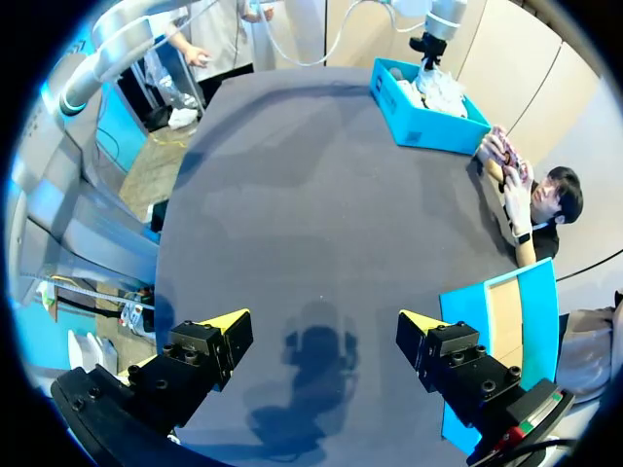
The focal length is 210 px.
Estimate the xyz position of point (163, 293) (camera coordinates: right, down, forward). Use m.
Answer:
(-0.376, 0.125, 0.353)

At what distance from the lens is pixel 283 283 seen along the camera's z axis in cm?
37.7

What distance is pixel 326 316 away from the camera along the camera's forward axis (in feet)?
1.172

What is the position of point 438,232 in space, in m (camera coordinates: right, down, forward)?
(0.261, -0.017, 0.422)

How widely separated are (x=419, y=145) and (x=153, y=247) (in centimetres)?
103.1

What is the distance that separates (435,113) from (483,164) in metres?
0.299

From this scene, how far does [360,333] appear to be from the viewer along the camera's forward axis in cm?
34.7

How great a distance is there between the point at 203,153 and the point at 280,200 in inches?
12.59

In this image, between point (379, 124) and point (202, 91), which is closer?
point (379, 124)

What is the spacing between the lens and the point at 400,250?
0.405m

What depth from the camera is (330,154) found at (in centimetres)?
48.9

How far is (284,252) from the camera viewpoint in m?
0.398

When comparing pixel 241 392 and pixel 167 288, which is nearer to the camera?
pixel 241 392

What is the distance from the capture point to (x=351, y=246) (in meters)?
0.405

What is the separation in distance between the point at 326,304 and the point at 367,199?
0.785 ft

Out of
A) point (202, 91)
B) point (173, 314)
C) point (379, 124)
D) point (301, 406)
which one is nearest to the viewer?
point (301, 406)

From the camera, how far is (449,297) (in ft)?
1.098

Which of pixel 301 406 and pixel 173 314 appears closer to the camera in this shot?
pixel 301 406

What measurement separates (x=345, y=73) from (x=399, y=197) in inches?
26.57

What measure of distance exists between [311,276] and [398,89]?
534 mm

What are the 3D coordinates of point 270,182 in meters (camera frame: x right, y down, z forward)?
(-0.129, -0.133, 0.455)

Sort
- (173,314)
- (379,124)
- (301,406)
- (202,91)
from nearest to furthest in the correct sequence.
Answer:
(301,406) → (173,314) → (379,124) → (202,91)

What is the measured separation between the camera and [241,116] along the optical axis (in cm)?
55.3
